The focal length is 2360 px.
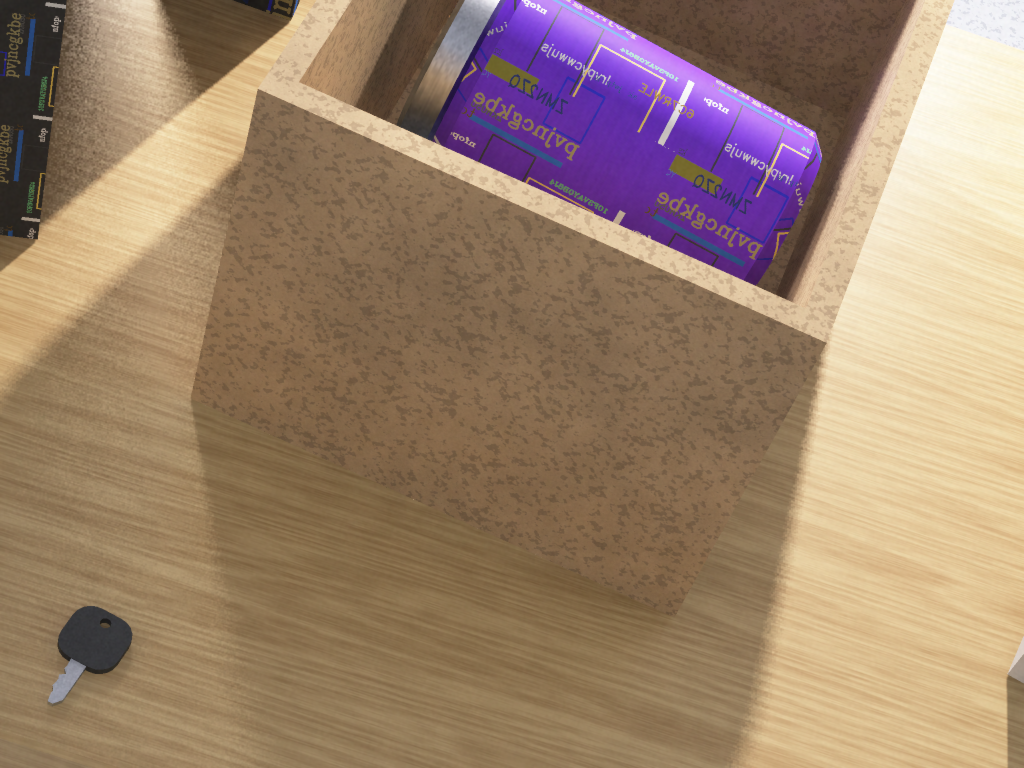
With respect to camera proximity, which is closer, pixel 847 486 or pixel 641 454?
pixel 641 454

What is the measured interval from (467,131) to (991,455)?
0.267m

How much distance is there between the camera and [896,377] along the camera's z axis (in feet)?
3.222

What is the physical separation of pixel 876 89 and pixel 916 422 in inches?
5.56

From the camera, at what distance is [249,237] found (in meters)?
0.813

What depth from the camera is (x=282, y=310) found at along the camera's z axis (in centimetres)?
83.5

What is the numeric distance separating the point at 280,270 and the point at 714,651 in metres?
0.217

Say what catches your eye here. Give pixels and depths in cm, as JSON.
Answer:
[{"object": "jar", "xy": [616, 129], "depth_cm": 85.7}]

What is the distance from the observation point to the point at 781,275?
997mm

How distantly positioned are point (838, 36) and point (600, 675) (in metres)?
0.331

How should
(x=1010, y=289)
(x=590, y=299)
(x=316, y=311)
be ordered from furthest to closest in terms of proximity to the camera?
1. (x=1010, y=289)
2. (x=316, y=311)
3. (x=590, y=299)

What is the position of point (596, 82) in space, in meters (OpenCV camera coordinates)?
(0.031, -0.110, 0.858)

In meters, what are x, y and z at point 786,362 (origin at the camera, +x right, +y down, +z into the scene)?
(0.089, -0.007, 0.765)

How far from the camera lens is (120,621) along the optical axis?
2.700 ft

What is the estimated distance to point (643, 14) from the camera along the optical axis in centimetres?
106.3

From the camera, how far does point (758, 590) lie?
90.0 centimetres

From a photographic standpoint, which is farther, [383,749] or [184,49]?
[184,49]

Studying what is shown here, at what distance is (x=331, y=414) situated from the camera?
86.8cm
